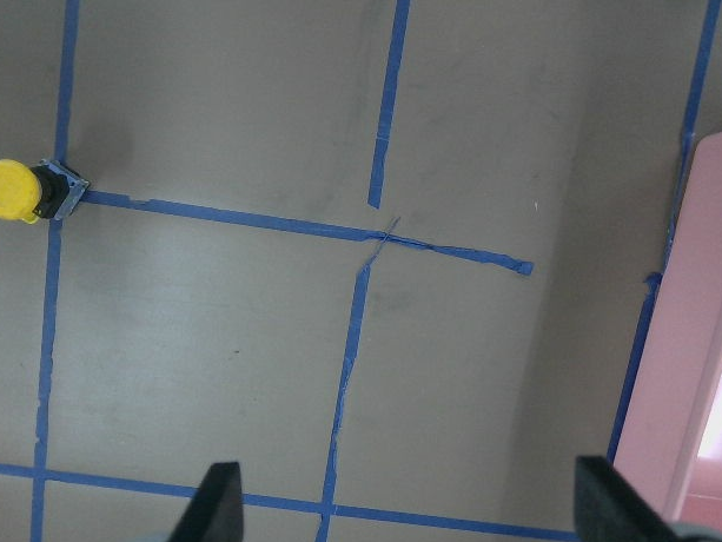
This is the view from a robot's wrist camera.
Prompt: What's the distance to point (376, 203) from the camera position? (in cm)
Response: Roughly 43.0 cm.

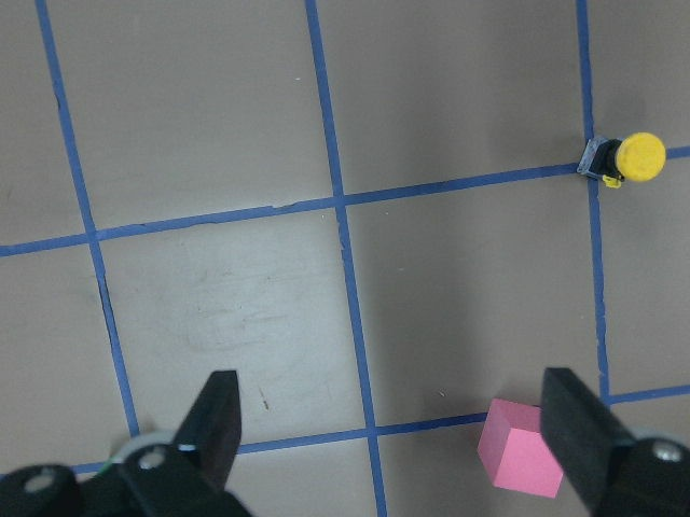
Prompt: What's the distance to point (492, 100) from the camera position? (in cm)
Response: Roughly 46.2 cm.

